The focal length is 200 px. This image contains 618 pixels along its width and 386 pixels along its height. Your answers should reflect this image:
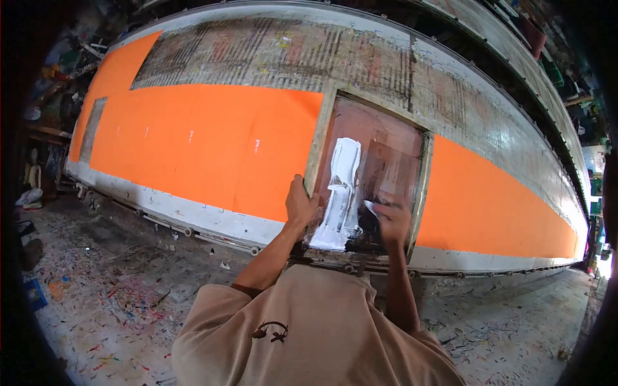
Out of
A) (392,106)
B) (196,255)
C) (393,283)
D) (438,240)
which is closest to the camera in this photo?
(393,283)

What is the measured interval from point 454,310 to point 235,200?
1.717m

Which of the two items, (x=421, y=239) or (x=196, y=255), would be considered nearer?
(x=421, y=239)

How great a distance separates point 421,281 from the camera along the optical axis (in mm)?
1370

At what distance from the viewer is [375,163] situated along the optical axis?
25.48 inches

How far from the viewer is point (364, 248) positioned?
0.659 metres

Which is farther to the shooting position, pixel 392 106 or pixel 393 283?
pixel 392 106

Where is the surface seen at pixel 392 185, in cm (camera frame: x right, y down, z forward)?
(27.2, -4.6, 66.4)

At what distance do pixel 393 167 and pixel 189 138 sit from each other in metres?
0.782

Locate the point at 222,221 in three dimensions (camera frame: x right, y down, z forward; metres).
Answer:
(-0.337, 0.082, 0.655)

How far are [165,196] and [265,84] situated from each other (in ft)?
1.984

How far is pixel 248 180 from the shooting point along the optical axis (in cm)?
65.8

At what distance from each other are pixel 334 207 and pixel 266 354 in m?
0.493

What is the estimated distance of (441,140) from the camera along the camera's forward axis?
27.78 inches

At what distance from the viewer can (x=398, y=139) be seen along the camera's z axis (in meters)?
0.658

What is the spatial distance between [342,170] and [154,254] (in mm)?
1457

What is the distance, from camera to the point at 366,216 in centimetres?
65.8

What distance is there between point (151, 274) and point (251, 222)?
880 mm

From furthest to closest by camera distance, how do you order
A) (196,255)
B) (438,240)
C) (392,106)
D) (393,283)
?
1. (196,255)
2. (438,240)
3. (392,106)
4. (393,283)

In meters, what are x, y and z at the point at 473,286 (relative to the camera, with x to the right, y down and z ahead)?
(1.624, 0.912, 1.400)

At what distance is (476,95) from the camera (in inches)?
27.28

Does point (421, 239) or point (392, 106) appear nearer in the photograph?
point (392, 106)

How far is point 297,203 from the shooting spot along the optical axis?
0.519 metres
